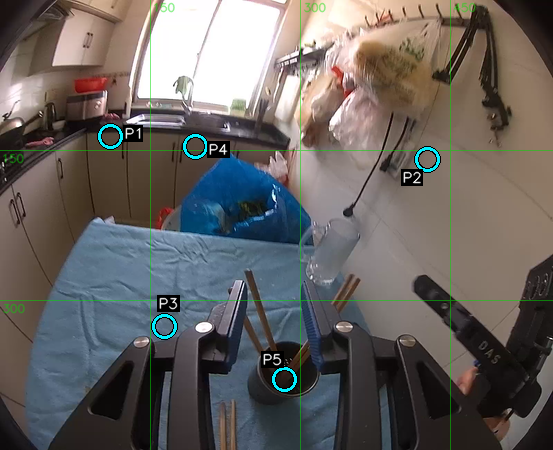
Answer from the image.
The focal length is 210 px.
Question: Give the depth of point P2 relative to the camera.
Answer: 16.5 inches.

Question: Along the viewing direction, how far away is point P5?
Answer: 9.8 inches.

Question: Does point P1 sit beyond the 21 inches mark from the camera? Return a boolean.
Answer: True

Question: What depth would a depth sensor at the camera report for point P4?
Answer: 47.9 inches.

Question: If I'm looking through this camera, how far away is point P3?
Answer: 12.1 inches.

